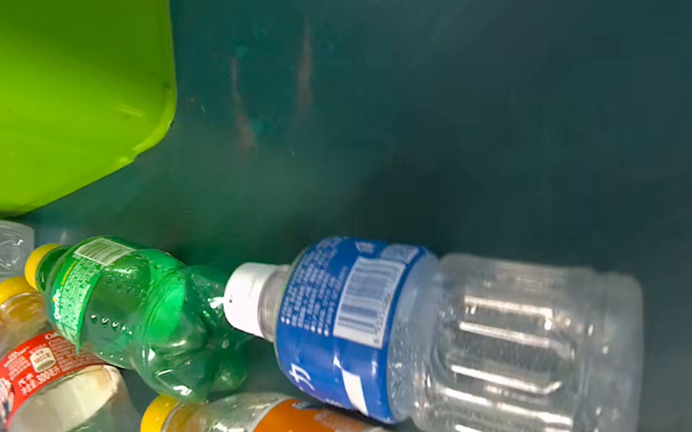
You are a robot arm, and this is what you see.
hey which is further back, the spot at pixel (110, 225) or the spot at pixel (668, 401)
=> The spot at pixel (110, 225)
Guess how far the spot at pixel (118, 100) is from the lens. Answer in cm. A rough figure will do.
=> 27 cm
Could you work out the distance between the spot at pixel (210, 10) and the spot at pixel (488, 200) in cm? A rough figure will do.
=> 21 cm
Could you check which is nearer to the camera, the spot at pixel (210, 10) or the spot at pixel (488, 200)?
=> The spot at pixel (488, 200)
Along the optical axis, what's the offset from the spot at pixel (5, 120) to the spot at pixel (121, 173) in cm? A rough figure will do.
=> 9 cm
Please give distance of the spot at pixel (118, 100) from the spot at pixel (5, 120). Answer in cm. A rough figure will do.
=> 6 cm
Kindly provide the distance between the spot at pixel (668, 401) and the spot at pixel (121, 173). Answer in cm. A rough figure will do.
=> 33 cm
